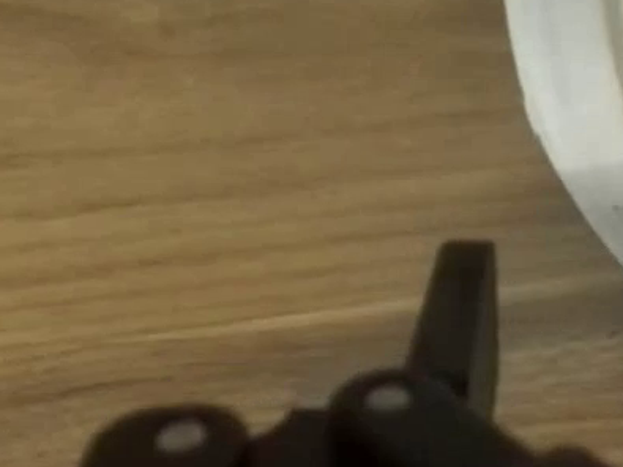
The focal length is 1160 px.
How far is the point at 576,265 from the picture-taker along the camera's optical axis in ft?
0.761

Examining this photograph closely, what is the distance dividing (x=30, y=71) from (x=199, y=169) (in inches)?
1.40

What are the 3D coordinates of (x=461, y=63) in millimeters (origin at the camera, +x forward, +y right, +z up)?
(214, 27, 31)

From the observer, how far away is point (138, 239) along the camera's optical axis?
0.823ft

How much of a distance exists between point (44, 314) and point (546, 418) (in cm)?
10.8

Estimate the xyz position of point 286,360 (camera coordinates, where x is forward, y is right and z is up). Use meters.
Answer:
(0.260, -0.004, -0.027)

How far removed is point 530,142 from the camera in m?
0.219

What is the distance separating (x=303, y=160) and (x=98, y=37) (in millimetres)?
44

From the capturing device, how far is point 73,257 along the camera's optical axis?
0.257m

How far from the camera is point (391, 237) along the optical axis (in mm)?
238

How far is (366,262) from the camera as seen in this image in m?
0.242

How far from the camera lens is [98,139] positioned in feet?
0.788

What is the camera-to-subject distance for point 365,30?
215 mm

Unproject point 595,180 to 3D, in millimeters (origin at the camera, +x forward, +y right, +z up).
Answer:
(203, 50, 9)

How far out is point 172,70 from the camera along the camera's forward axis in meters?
0.228
